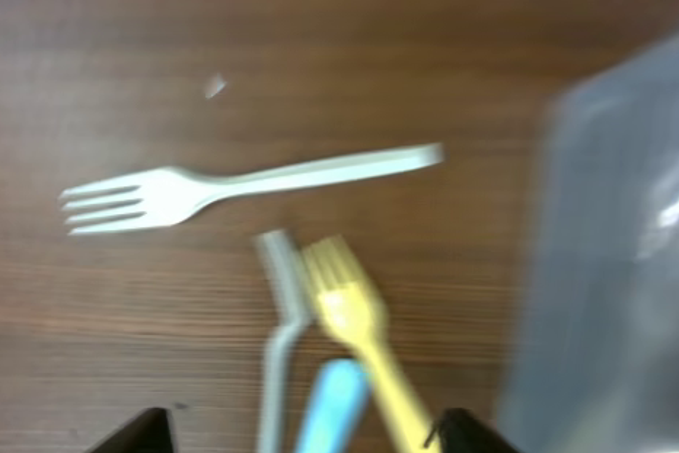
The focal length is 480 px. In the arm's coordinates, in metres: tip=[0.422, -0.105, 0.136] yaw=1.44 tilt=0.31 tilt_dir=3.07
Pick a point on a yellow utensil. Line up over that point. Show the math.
Yellow utensil: pixel (341, 290)
Spot straight below the gripper: (315, 289)
Offset right in the picture ≈ 0.013 m
Offset up in the picture ≈ 0.000 m
Picture right, in the arm's axes = (cos(yaw), sin(yaw)) = (cos(1.44), sin(1.44)) = (0.130, 0.991)
Picture up, in the arm's axes = (-sin(yaw), cos(yaw)) = (-0.991, 0.130)
Move = offset right × picture right + offset up × picture up = 0.013 × (0.130, 0.991) + 0.000 × (-0.991, 0.130) = (0.002, 0.013) m
New position = tip + move = (0.422, -0.105) + (0.002, 0.013) = (0.424, -0.092) m
Distance to move = √(0.002² + 0.013²) = 0.013 m
Lined up before moving (within 0.02 m)? 0.013 < 0.02, so yes
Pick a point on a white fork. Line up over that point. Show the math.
White fork: pixel (153, 198)
Spot straight below the gripper: (315, 289)
Offset right in the picture ≈ -0.079 m
Offset up in the picture ≈ 0.044 m
Picture right, in the arm's axes = (cos(yaw), sin(yaw)) = (cos(1.44), sin(1.44)) = (0.130, 0.991)
Picture up, in the arm's axes = (-sin(yaw), cos(yaw)) = (-0.991, 0.130)
Move = offset right × picture right + offset up × picture up = -0.079 × (0.130, 0.991) + 0.044 × (-0.991, 0.130) = (-0.054, -0.073) m
New position = tip + move = (0.422, -0.105) + (-0.054, -0.073) = (0.368, -0.178) m
Distance to move = √((-0.054)² + (-0.073)²) = 0.091 m
Lined up before moving (within 0.02 m)? 0.091 ≥ 0.02, so no
